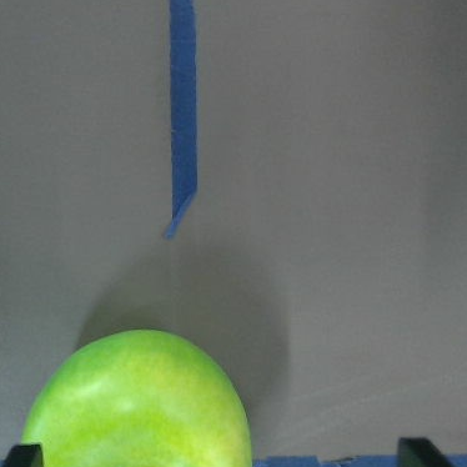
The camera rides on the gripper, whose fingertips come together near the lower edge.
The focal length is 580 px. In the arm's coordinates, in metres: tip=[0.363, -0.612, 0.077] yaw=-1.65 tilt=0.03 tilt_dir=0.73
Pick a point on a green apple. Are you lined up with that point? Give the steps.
Green apple: pixel (139, 425)
Spot straight below the gripper: (213, 428)
Offset right in the image ≈ -0.022 m
Offset up in the image ≈ 0.002 m
Image right, in the arm's axes = (cos(yaw), sin(yaw)) = (cos(-1.65), sin(-1.65)) = (-0.079, -0.997)
Image up, in the arm's axes = (-sin(yaw), cos(yaw)) = (0.997, -0.079)
Move = offset right × image right + offset up × image up = -0.022 × (-0.079, -0.997) + 0.002 × (0.997, -0.079) = (0.004, 0.022) m
Target = tip + move = (0.363, -0.612) + (0.004, 0.022) = (0.367, -0.590) m
Length of the move = √(0.004² + 0.022²) = 0.022 m
Lined up (within 0.02 m)? 0.022 ≥ 0.02, so no
